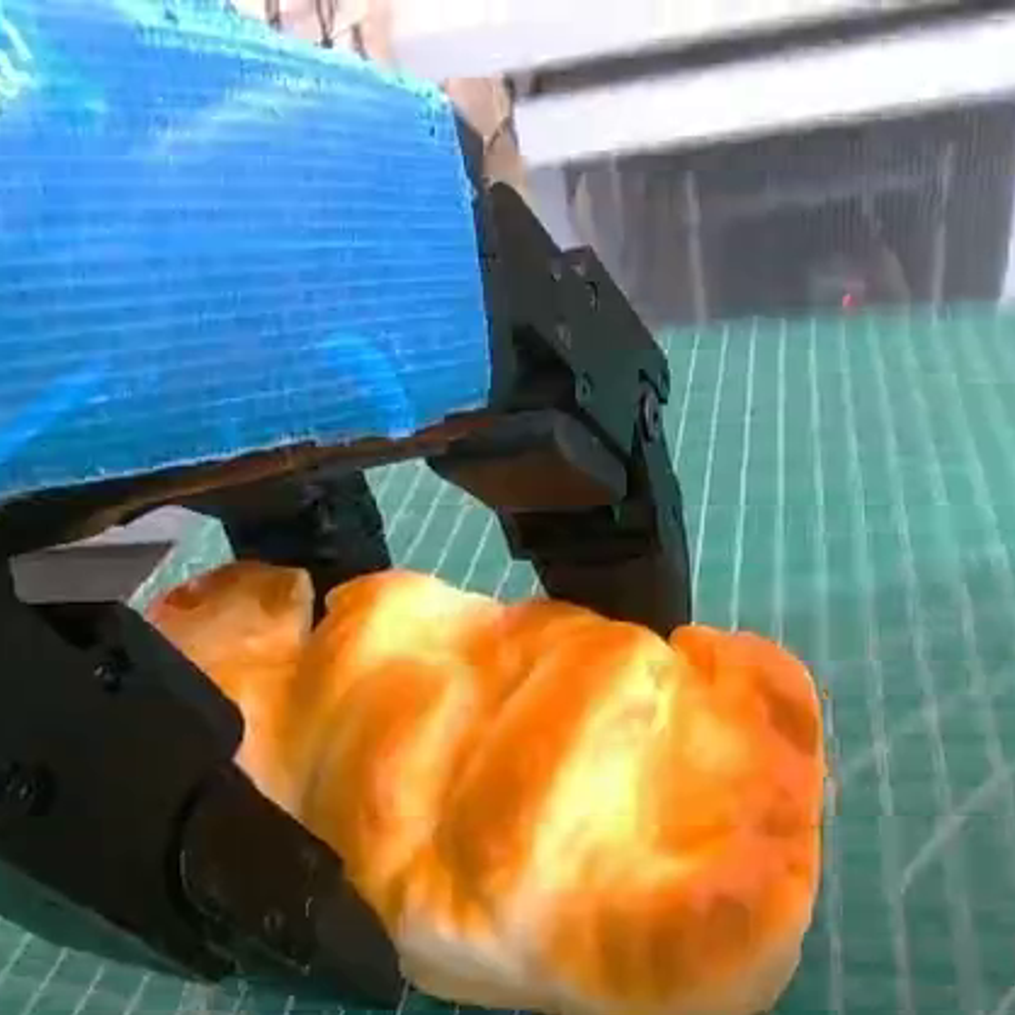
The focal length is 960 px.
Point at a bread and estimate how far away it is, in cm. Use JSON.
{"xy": [545, 812], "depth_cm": 12.2}
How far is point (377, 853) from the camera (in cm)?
12.4
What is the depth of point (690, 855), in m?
0.124
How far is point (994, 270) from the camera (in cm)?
103.7
